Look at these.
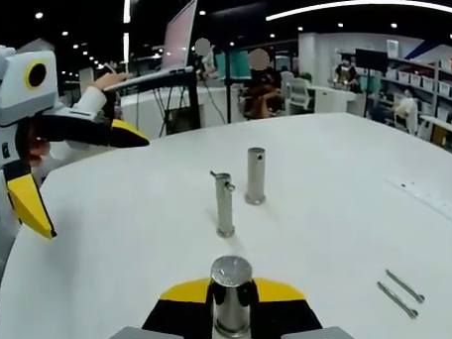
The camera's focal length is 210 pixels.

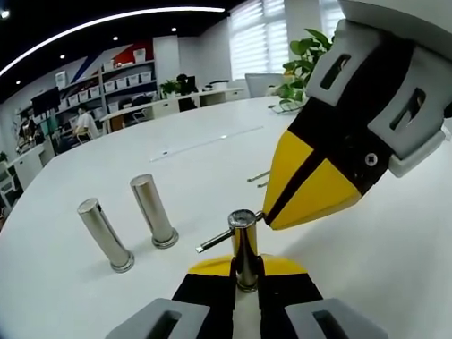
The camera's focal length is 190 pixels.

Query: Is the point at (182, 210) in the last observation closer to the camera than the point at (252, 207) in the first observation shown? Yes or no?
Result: yes
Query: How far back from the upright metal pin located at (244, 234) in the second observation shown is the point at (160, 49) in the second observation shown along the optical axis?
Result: 421.2 cm
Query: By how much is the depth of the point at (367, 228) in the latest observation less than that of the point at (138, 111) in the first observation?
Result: 159.9 cm
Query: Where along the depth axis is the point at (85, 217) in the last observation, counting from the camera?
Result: 10.6 cm
